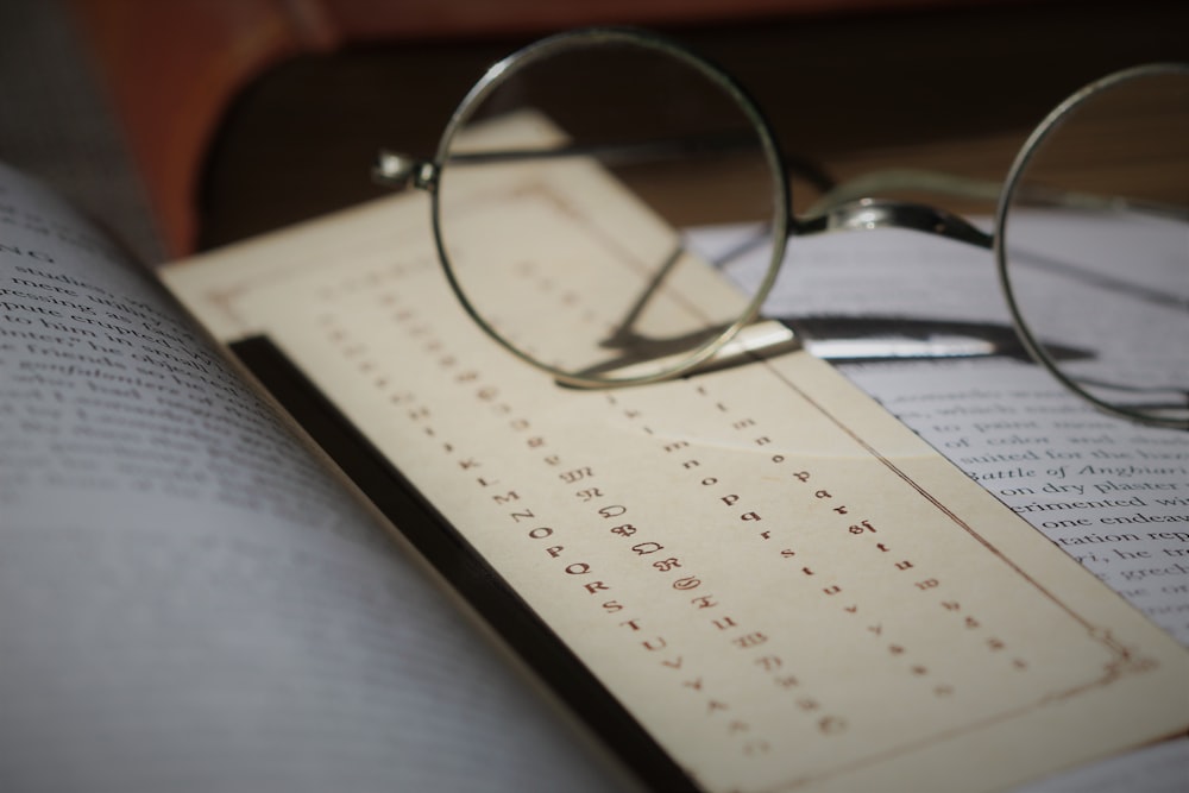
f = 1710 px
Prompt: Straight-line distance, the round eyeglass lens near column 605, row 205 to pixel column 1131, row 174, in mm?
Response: roughly 64 millimetres

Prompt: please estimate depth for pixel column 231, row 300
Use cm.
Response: 19.7 centimetres from the camera.

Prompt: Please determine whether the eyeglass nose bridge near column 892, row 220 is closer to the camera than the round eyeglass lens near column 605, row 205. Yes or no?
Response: yes

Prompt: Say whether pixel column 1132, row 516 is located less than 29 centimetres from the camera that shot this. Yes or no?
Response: yes

